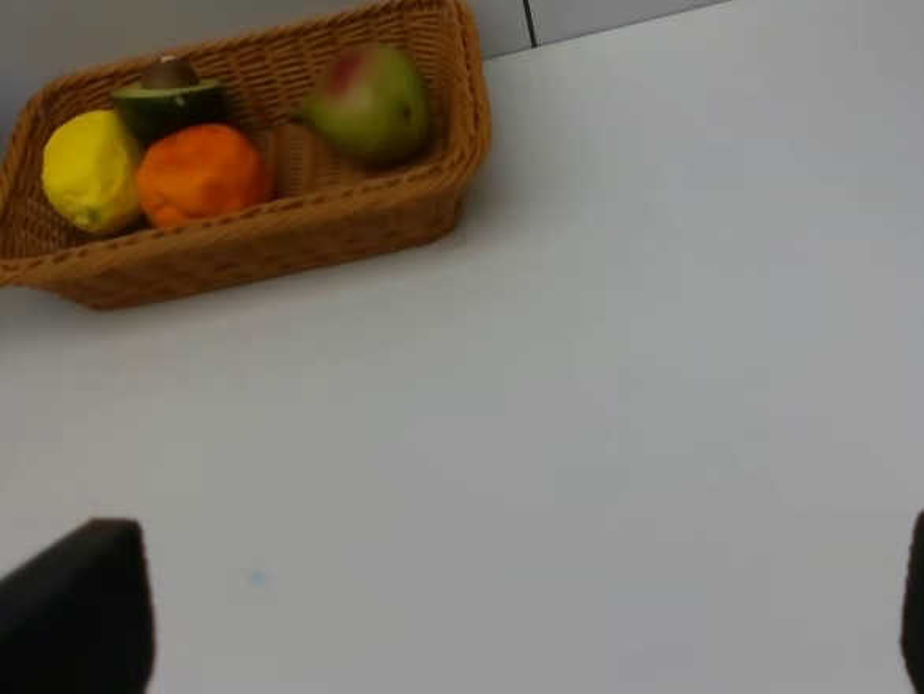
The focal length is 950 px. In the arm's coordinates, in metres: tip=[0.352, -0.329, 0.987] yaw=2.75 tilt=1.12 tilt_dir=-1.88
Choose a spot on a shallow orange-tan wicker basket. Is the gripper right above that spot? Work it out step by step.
Shallow orange-tan wicker basket: pixel (298, 229)
Going straight down, the gripper lands: below the picture
Error right in the picture ≈ -0.149 m
Error up in the picture ≈ 0.313 m
Picture right, in the arm's axes = (cos(yaw), sin(yaw)) = (cos(2.75), sin(2.75)) = (-0.924, 0.382)
Picture up, in the arm's axes = (-sin(yaw), cos(yaw)) = (-0.382, -0.924)
Move = error right × picture right + error up × picture up = -0.149 × (-0.924, 0.382) + 0.313 × (-0.382, -0.924) = (0.018, -0.346) m
New position = tip + move = (0.352, -0.329) + (0.018, -0.346) = (0.370, -0.675) m
Length of the move = √(0.018² + (-0.346)²) = 0.346 m
Lined up (within 0.02 m)? 0.346 ≥ 0.02, so no
